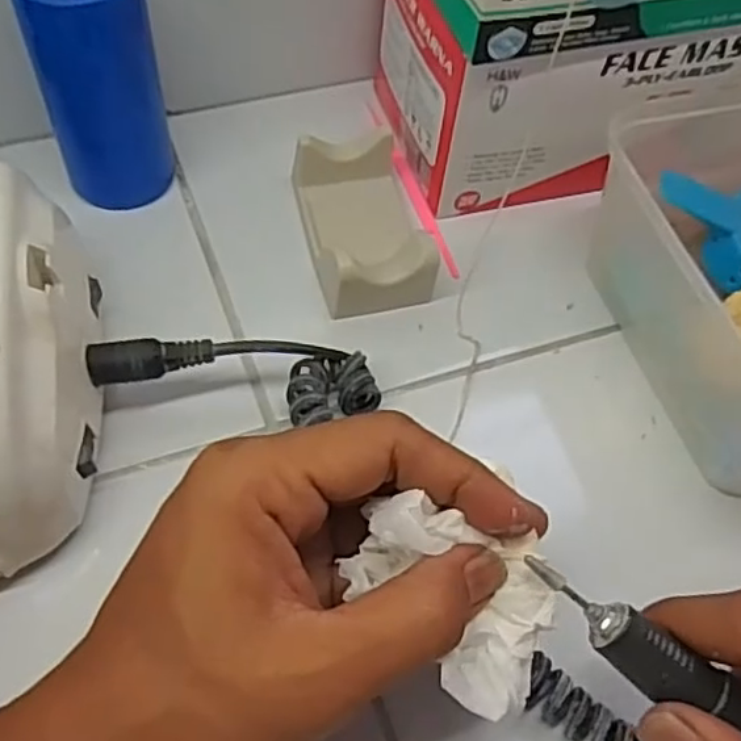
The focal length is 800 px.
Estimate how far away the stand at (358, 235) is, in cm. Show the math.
Edges: (347, 143), (392, 310)
Physical span ≈ 7.8 cm
Span in the image = √((392 - 347)² + (310 - 143)²) = 173 px
Distance from the camera = focal length · physical span / span in the image = 800 · 7.8 / 173 = 36.1 cm
